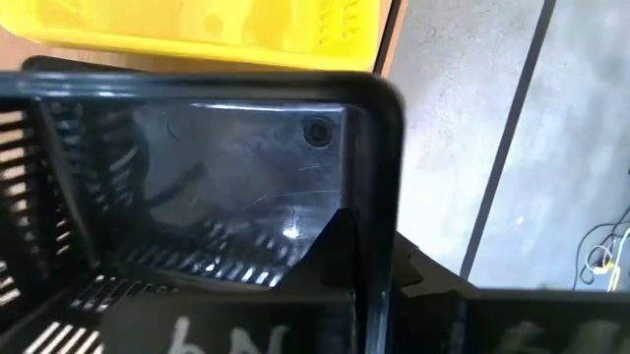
[INFO] front-most of pixel (540, 36), pixel (618, 254): pixel (540, 36)
[INFO] pixel (401, 333) camera distance: 0.056 m
[INFO] distance from pixel (401, 333) to pixel (540, 36): 1.811 m
[INFO] depth to pixel (110, 46): 0.130 m
[INFO] pixel (214, 33) distance to camera: 0.185 m
